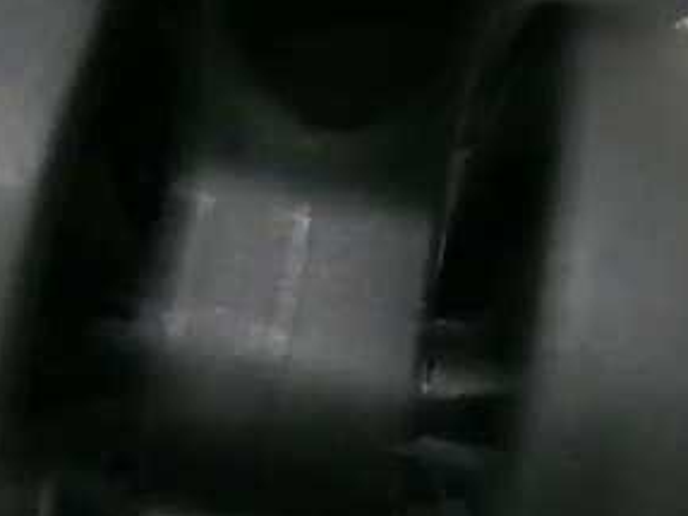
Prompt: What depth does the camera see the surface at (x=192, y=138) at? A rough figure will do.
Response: 7 cm

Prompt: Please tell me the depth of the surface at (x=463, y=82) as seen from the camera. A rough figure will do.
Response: 7 cm

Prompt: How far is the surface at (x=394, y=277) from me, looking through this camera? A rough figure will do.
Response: 7 cm

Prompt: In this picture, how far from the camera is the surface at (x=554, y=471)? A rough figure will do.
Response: 5 cm

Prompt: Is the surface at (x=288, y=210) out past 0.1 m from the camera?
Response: No

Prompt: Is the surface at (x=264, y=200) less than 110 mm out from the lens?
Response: Yes

